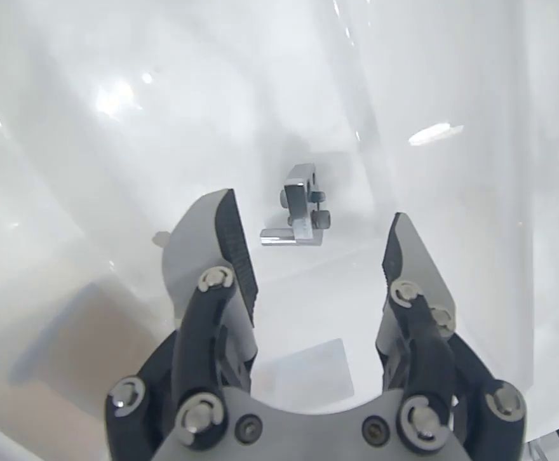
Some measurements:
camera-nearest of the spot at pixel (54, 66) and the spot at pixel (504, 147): The spot at pixel (54, 66)
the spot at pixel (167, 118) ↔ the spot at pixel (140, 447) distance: 0.13 m
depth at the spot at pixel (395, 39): 0.13 m
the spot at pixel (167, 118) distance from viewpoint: 0.15 m
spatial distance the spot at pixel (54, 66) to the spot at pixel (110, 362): 0.15 m
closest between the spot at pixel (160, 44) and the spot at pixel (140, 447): The spot at pixel (140, 447)
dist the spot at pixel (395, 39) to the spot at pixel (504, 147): 0.08 m
